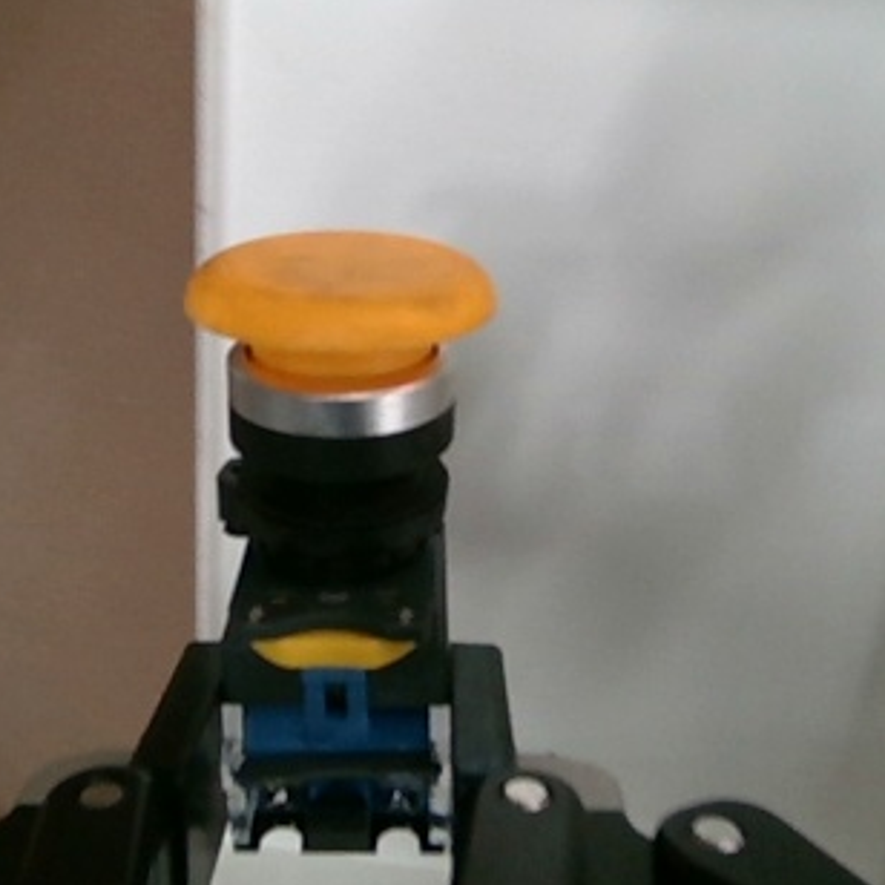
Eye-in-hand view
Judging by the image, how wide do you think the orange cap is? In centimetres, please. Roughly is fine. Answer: 4 cm
